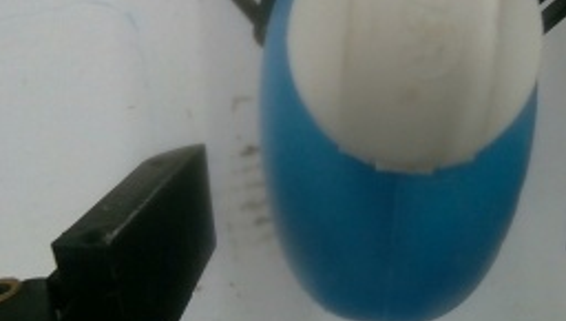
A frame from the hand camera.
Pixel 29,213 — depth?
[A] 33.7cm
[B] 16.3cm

A

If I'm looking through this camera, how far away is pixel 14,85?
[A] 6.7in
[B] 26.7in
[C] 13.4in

C

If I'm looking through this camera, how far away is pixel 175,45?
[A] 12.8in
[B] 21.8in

A

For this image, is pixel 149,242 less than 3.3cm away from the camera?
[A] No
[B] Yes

A

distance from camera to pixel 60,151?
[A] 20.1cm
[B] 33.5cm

B

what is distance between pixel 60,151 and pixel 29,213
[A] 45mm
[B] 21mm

A

